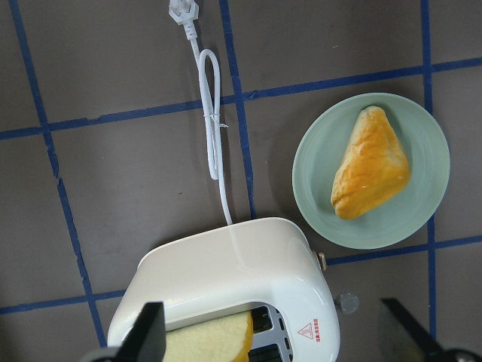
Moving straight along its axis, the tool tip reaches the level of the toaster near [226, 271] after 18.5 cm.
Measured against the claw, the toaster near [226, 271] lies left.
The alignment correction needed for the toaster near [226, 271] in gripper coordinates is 2.9 cm left and 5.0 cm down.
